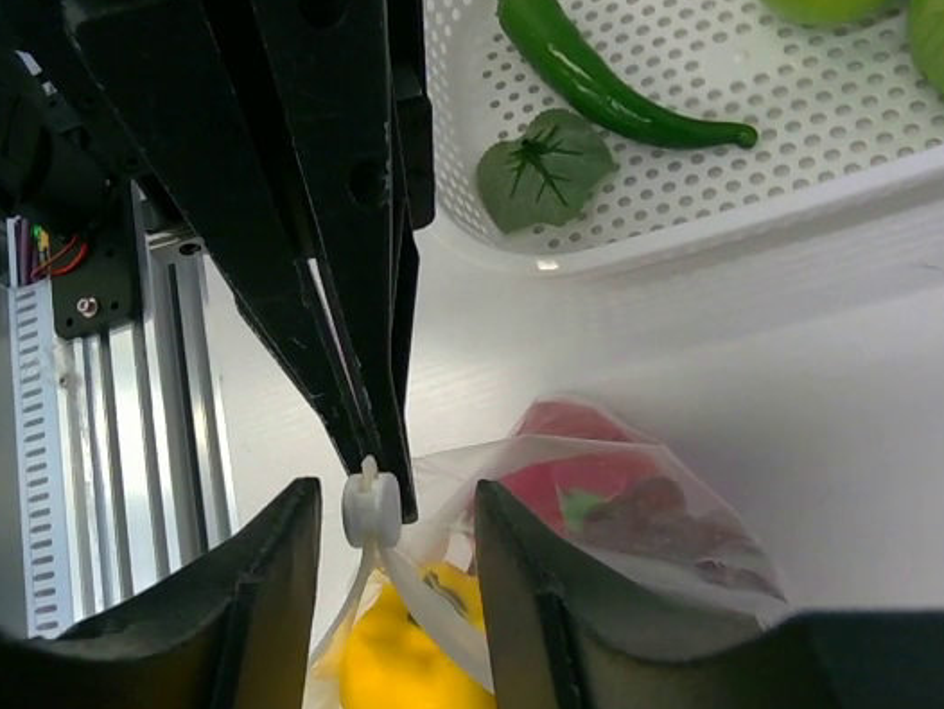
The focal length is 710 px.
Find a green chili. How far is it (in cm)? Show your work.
Pixel: (620, 90)
Edges: (497, 5), (705, 147)
Size in the image = √((705 - 497)² + (147 - 5)²) = 252 px
Physical size ≈ 14.2 cm
Depth = focal length × physical size / size in the image = 710 × 14.2 / 252 = 40.0 cm
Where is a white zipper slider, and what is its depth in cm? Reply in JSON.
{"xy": [368, 503], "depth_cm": 15.1}
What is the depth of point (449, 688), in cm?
24.6
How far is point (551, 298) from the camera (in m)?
0.391
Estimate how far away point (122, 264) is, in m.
0.487
